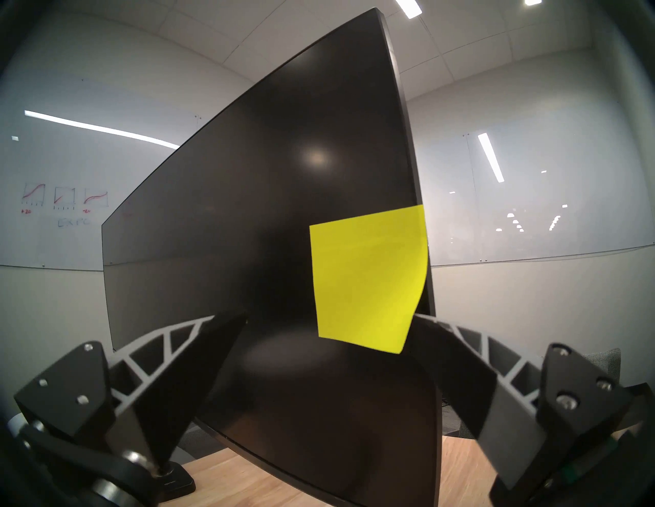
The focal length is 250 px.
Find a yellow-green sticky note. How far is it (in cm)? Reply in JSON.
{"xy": [365, 280], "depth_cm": 14.1}
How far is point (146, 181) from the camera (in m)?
0.36
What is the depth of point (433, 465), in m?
0.12
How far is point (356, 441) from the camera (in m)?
0.15
